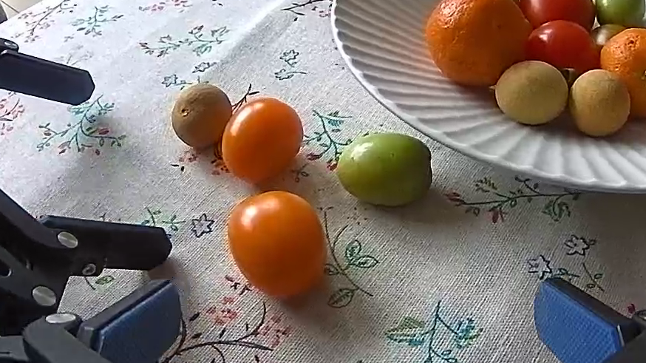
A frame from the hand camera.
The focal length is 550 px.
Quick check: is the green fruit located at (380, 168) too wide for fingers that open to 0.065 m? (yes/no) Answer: No
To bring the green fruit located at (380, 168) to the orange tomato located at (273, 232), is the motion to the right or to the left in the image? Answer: left
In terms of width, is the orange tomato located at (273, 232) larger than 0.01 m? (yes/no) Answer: Yes
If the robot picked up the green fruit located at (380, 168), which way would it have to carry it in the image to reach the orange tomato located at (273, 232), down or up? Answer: down
